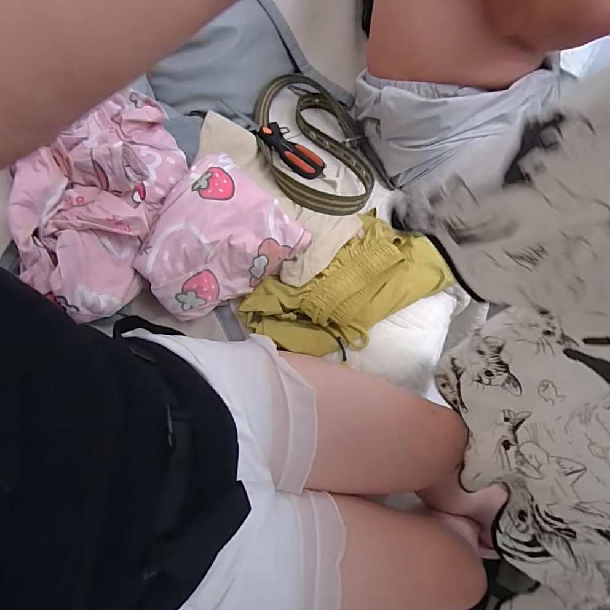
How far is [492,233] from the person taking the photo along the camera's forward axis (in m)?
0.31

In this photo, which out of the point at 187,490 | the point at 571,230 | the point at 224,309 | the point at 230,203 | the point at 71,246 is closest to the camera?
the point at 571,230

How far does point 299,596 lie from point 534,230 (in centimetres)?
41.9

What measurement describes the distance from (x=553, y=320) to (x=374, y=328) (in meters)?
0.29

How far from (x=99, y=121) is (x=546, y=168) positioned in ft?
1.80

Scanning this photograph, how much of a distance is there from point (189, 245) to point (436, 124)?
1.419ft

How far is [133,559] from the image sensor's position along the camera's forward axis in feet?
1.05

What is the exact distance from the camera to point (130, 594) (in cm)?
31.1

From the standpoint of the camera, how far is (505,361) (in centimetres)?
41.6

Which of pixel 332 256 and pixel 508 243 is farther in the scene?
pixel 332 256

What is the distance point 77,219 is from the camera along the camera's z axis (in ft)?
1.67

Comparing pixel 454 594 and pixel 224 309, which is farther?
pixel 224 309

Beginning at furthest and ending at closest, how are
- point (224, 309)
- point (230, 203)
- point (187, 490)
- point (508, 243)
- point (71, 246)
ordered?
point (224, 309) → point (230, 203) → point (71, 246) → point (187, 490) → point (508, 243)

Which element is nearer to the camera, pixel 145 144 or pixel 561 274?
pixel 561 274

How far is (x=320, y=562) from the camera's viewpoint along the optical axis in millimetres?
430

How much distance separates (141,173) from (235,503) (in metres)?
0.44

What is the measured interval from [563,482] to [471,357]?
5.93 inches

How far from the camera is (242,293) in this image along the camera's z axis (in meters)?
0.60

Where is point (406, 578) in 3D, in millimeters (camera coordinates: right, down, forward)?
(120, 325, 468)

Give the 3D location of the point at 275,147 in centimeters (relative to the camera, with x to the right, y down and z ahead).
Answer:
(-5.2, -28.3, 70.9)

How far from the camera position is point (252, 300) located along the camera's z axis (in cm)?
60.0

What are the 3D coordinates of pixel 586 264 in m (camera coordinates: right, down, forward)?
(0.195, -0.028, 0.274)

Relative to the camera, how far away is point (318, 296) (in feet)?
1.86
